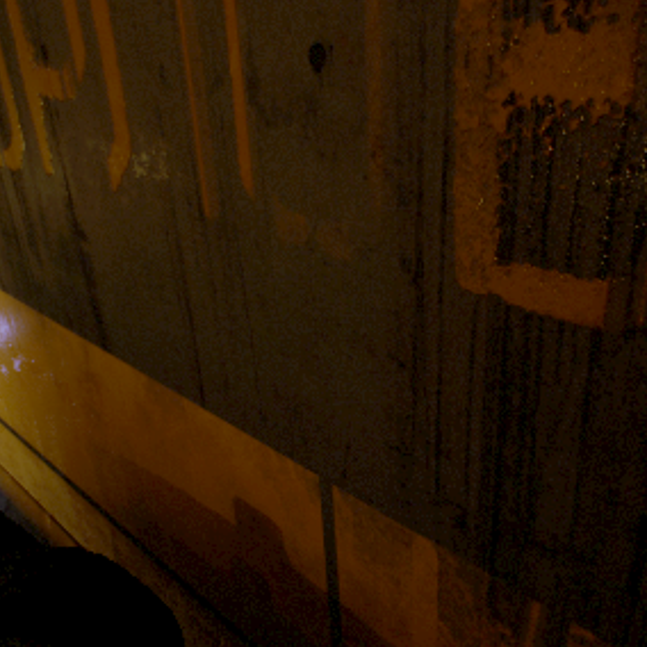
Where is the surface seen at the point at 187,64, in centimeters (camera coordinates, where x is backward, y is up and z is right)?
(-199, 64, -34)

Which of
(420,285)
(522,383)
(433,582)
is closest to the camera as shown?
(522,383)

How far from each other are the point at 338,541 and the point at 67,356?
73.1 inches

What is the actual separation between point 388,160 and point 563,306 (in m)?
0.48

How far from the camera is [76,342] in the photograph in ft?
10.7

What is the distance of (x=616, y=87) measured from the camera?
1.12 metres

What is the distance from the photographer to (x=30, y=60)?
2725 mm

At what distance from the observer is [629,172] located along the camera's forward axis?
1137 mm

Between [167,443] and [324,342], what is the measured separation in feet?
3.99

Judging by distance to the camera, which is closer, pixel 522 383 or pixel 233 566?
pixel 522 383

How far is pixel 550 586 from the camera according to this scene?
1.48 m

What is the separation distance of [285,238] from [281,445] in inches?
25.8

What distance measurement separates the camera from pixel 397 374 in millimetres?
1683

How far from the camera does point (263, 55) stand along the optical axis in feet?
5.73

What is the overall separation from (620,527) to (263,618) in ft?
5.66

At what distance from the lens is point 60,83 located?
102 inches

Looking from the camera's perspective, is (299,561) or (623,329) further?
(299,561)

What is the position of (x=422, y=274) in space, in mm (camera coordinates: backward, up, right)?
(-1537, 94, 211)

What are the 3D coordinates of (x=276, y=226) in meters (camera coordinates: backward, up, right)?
(-1.89, 0.23, -0.11)

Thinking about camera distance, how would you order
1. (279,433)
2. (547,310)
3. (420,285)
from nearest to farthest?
1. (547,310)
2. (420,285)
3. (279,433)

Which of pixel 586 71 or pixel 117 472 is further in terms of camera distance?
pixel 117 472

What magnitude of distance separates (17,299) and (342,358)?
8.00 ft

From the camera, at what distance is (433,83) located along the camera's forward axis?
1389 millimetres
